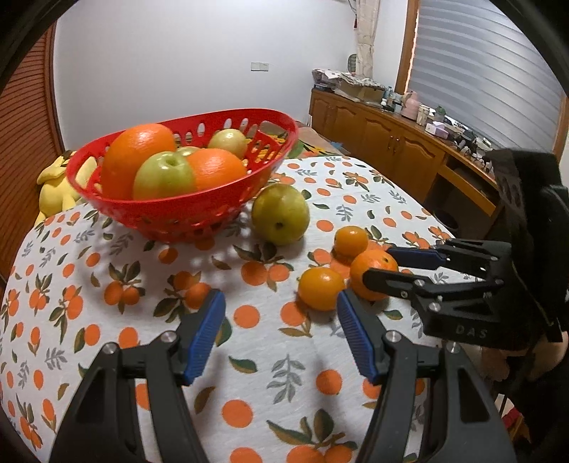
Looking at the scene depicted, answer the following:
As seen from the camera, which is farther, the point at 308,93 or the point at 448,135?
the point at 308,93

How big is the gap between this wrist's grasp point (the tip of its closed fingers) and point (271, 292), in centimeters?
5.8

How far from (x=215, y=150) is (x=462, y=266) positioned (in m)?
0.260

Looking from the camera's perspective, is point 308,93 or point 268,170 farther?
point 308,93

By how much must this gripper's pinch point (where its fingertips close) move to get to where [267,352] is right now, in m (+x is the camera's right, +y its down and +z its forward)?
(-0.011, 0.051, 0.015)

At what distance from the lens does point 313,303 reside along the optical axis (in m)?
0.163

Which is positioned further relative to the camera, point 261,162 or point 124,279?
point 261,162

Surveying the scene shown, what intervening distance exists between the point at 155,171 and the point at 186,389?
15.4 cm

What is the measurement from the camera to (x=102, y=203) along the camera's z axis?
110mm

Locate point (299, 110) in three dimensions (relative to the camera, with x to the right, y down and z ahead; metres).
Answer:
(0.175, -1.352, 2.074)

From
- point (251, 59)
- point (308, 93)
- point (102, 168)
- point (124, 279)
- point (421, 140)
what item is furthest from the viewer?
point (308, 93)

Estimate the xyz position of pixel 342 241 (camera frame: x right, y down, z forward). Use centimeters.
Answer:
(5.9, 0.5, 21.2)

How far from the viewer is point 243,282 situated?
0.190 meters

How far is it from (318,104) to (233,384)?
234.3cm

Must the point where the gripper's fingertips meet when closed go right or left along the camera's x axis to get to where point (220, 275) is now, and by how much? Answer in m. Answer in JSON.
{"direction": "left", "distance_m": 0.057}

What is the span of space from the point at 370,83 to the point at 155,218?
6.316ft

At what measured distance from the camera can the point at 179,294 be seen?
171mm

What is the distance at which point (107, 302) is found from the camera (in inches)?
5.83

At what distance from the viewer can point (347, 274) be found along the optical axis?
8.19 inches

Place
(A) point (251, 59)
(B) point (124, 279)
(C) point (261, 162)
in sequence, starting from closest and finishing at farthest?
(B) point (124, 279), (C) point (261, 162), (A) point (251, 59)

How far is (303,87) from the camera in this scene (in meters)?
1.892

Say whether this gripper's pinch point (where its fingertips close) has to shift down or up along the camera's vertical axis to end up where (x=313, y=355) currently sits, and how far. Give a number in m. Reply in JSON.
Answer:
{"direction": "down", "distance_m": 0.055}

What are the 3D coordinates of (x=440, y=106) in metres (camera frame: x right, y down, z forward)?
(1.162, -0.960, 1.081)

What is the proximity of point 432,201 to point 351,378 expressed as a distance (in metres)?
1.548

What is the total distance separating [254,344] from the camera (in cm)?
14.9

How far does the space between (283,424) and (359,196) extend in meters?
0.307

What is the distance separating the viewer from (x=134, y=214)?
0.402 feet
